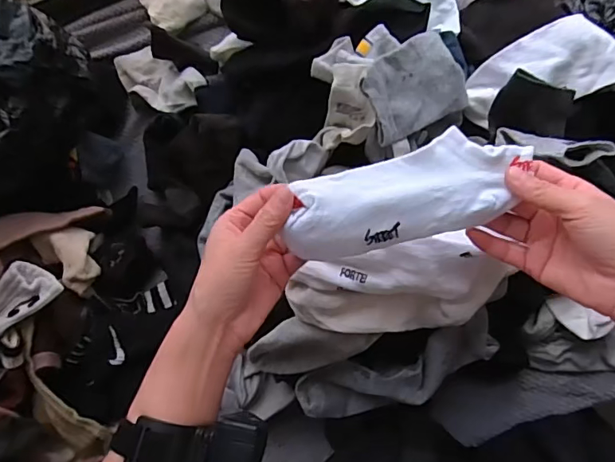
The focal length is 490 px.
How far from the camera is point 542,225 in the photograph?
363 mm

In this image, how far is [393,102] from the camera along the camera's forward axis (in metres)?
0.506

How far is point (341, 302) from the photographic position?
0.452 meters

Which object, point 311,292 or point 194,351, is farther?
point 311,292

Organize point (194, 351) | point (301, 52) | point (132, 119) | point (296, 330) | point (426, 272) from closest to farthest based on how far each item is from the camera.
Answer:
point (194, 351)
point (426, 272)
point (296, 330)
point (301, 52)
point (132, 119)

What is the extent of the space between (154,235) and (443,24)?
453mm

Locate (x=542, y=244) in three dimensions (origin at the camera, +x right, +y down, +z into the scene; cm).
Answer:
(17.5, 1.0, 36.3)

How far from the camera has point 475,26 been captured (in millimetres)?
569

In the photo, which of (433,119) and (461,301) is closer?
(461,301)

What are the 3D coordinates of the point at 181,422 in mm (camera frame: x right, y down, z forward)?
(-86, 130, 332)

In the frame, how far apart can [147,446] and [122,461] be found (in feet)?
0.070

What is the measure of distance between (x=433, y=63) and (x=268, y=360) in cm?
35.5

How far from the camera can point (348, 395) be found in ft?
1.765

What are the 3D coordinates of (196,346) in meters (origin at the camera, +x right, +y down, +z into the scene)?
(-0.079, 0.082, 0.346)

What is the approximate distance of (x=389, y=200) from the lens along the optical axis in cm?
35.4

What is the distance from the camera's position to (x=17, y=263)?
0.544 metres

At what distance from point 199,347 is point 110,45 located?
0.530 m

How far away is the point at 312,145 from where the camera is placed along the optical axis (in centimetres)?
50.5

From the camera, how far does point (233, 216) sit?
38.2cm

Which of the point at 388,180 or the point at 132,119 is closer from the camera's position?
the point at 388,180

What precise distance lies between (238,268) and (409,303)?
18.7 cm

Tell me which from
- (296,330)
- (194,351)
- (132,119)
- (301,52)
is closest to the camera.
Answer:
(194,351)

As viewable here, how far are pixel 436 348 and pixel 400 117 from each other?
0.240 m
